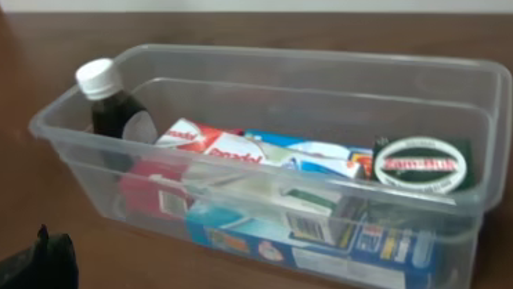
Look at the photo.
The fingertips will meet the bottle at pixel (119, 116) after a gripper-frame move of 6 inches left, 3 inches down and 10 inches forward.
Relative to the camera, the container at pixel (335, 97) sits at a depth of 14 inches.
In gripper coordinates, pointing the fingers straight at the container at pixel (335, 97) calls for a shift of 1 inch right and 3 inches down.
